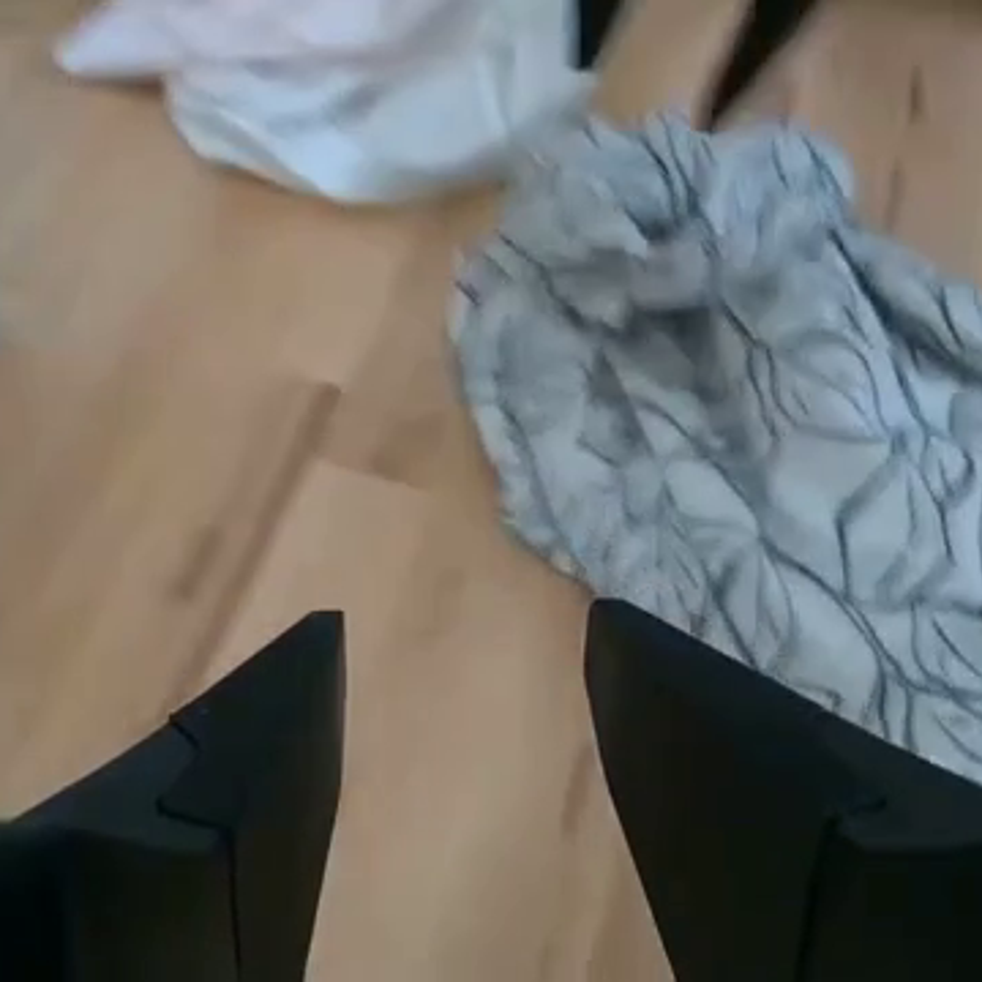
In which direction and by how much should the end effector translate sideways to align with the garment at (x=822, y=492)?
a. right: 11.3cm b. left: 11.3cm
a.
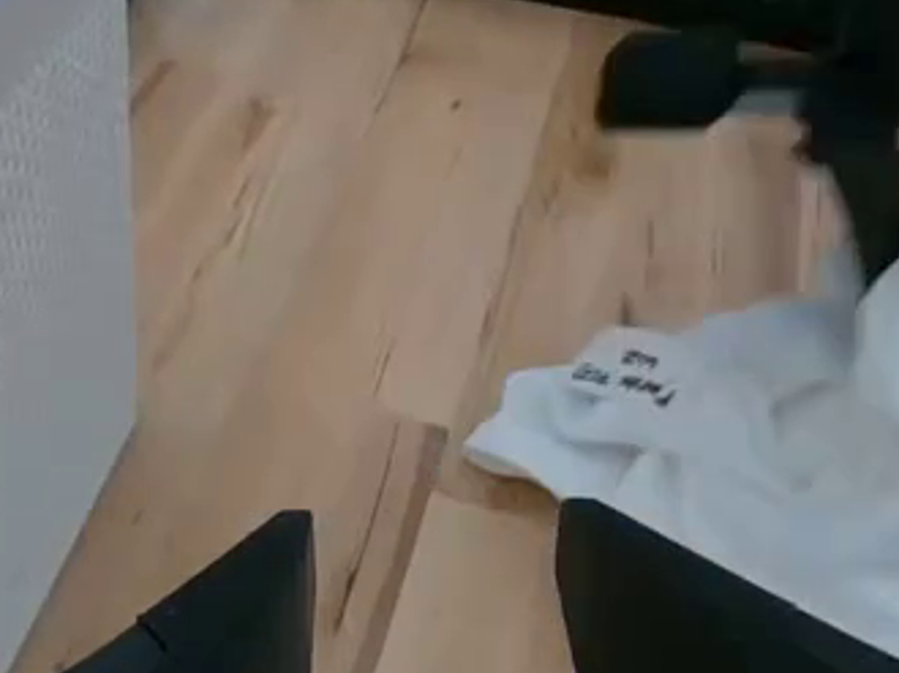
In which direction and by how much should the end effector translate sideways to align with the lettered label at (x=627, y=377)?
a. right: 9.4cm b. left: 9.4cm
a.
